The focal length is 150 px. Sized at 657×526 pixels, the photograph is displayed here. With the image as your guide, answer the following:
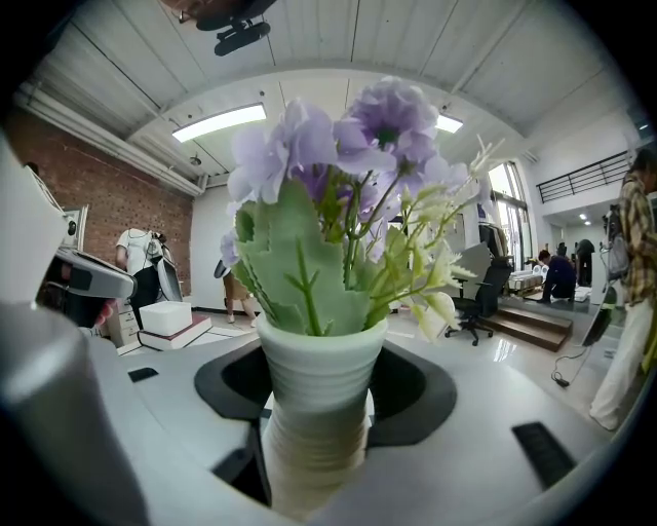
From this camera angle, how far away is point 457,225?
2.38 m

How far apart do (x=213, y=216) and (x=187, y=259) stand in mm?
1102

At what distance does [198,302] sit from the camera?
2721 mm

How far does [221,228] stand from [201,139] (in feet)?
5.54

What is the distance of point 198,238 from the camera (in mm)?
2747

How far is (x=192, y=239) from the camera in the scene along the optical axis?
9.003ft

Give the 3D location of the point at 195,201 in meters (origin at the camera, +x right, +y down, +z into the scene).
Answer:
(-2.940, -1.270, 2.750)

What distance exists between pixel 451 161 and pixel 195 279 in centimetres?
577.8

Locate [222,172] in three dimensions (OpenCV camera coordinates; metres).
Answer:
(-2.162, -1.790, 2.609)

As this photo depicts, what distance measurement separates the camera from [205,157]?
206.7 cm

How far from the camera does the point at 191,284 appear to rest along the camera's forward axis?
8.959 ft

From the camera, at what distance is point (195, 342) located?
1.217ft

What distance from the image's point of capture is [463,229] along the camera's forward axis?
2.38m

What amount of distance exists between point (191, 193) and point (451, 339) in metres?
5.23

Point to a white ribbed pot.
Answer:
(321,354)
